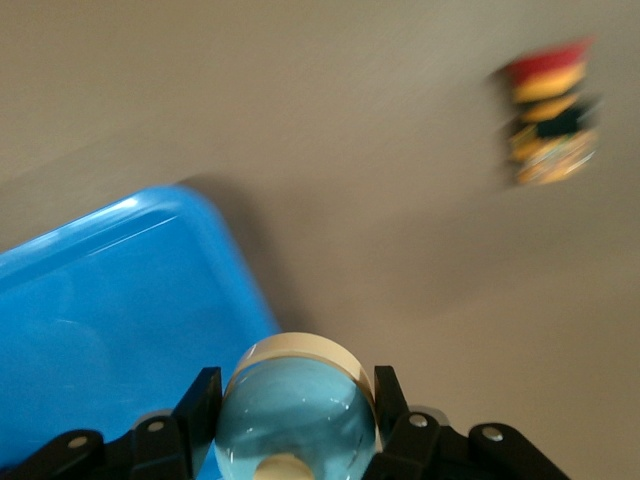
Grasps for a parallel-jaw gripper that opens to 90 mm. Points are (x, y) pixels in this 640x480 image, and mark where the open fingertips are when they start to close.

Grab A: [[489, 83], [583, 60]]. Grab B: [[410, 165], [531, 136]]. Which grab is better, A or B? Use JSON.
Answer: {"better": "A", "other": "finger_hits_object"}

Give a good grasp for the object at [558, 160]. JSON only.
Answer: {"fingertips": [[532, 45], [553, 181]]}

